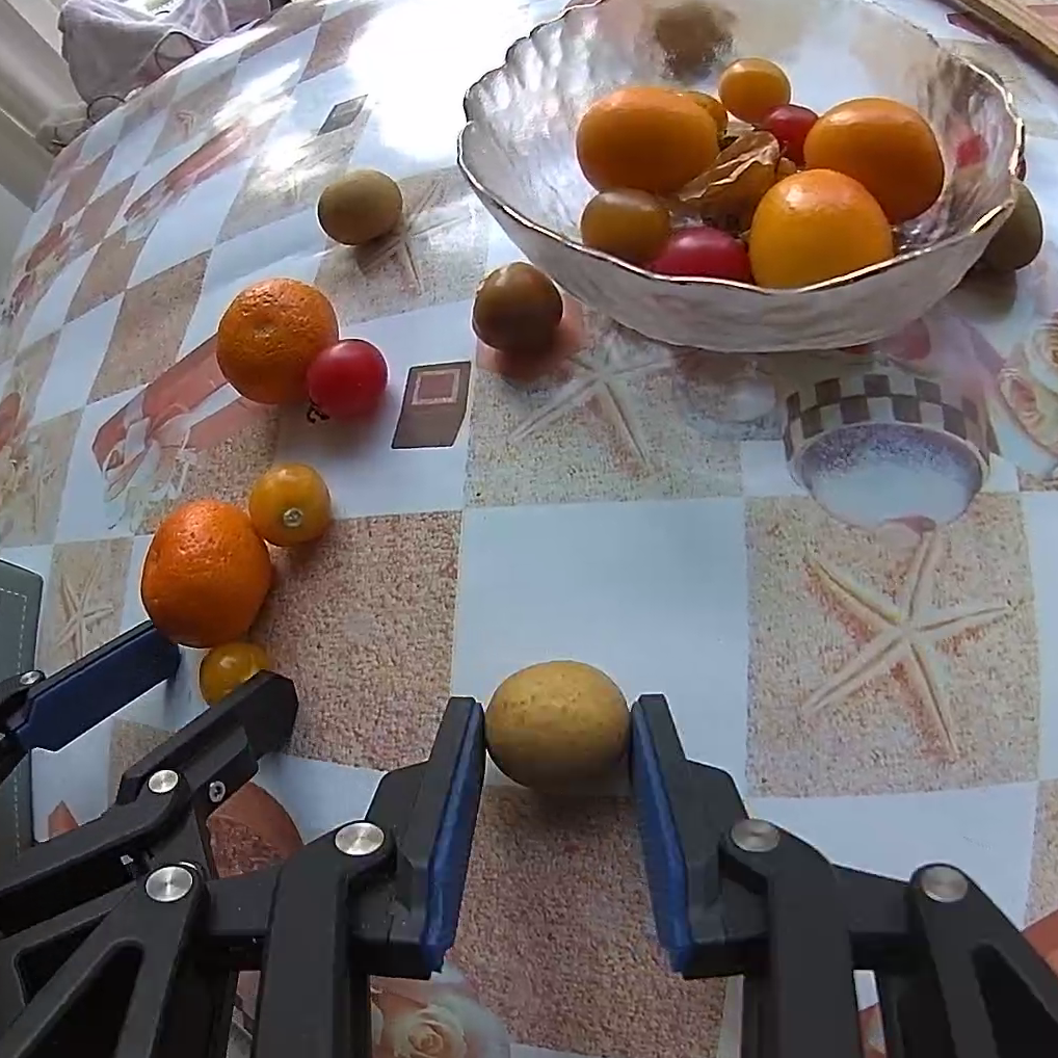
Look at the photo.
- What width must the gripper clear to close on the pale yellow round fruit located at (557,726) in m?
- around 0.026 metres
- Camera-to-pale yellow round fruit located at (557,726) range in m?
- around 0.109 metres
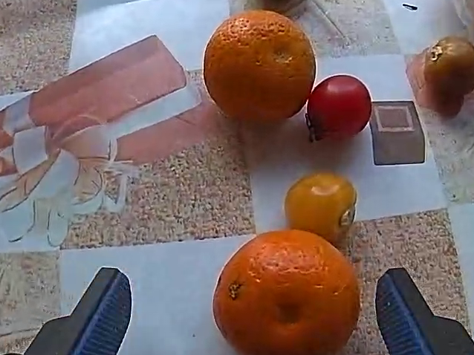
- What width must the gripper clear to close on the red tomato located at (339,108) in m?
- around 0.022 metres
- Camera-to-yellow tomato located at (320,208) range in m?
- around 0.128 metres
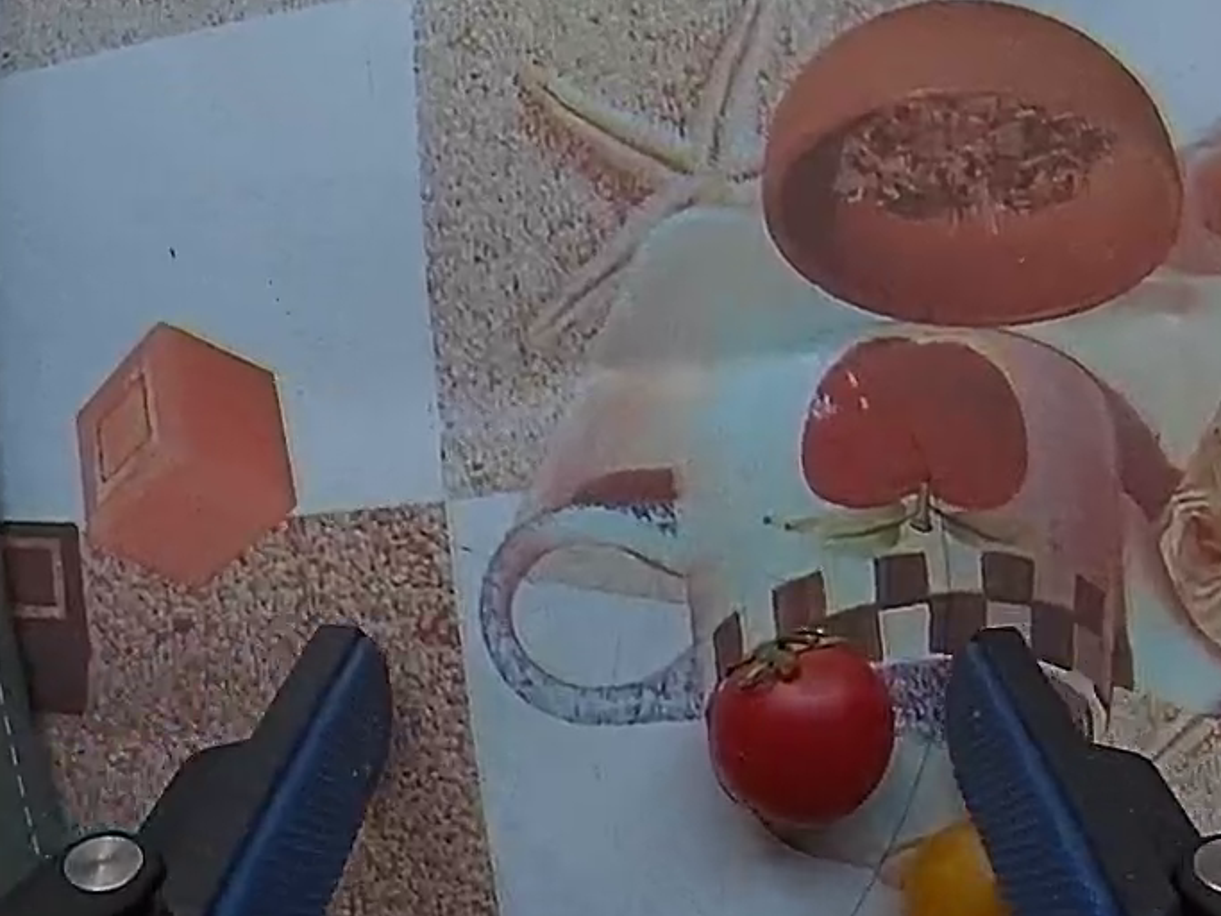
- What width must the gripper clear to close on the red cherry tomato located at (803,732) in m?
- around 0.020 metres
- Camera-to-yellow tomato located at (955,911) range in m?
- around 0.106 metres
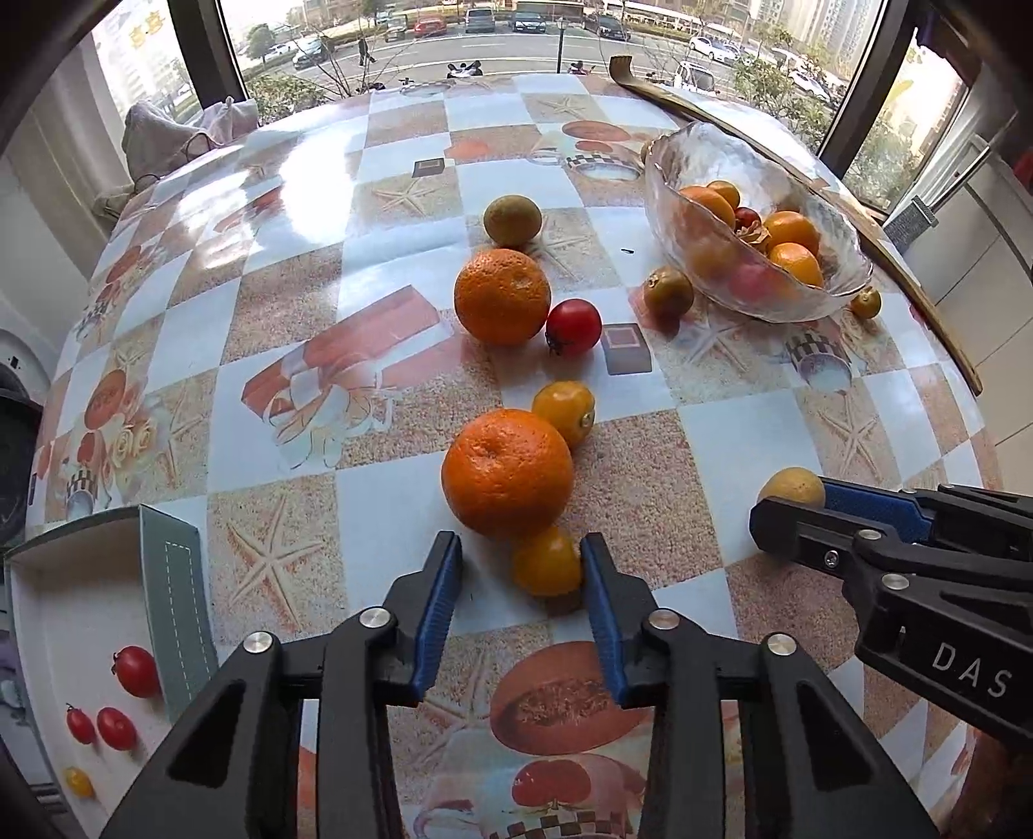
- What width must the gripper clear to close on the small yellow tomato located at (547,561) in m?
- around 0.021 metres
- Camera-to-large orange located at (507,472) range in m?
- around 0.103 metres
